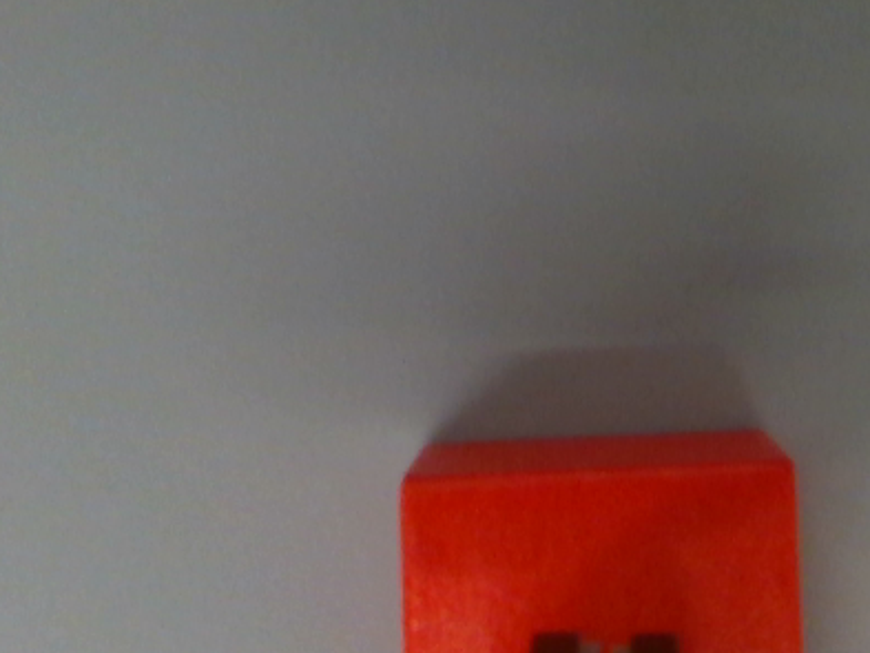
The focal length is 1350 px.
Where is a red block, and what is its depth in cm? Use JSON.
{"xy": [603, 539], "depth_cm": 14.7}
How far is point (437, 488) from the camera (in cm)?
14.8
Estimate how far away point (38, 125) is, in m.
0.16
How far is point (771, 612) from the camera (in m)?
0.15
